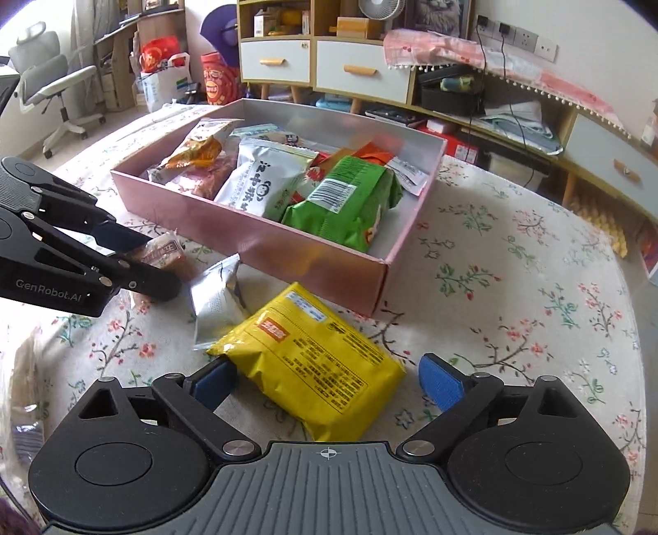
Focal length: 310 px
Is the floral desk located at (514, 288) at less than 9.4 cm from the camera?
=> no
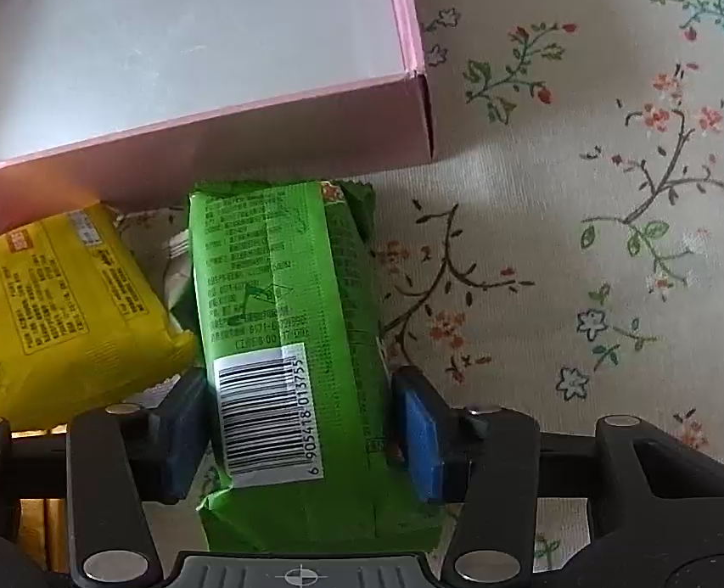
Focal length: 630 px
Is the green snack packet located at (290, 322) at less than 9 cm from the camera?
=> no
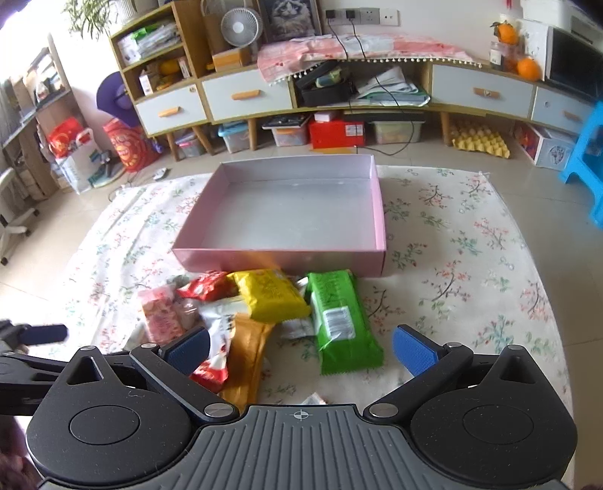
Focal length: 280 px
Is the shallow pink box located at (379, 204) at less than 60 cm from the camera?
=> yes
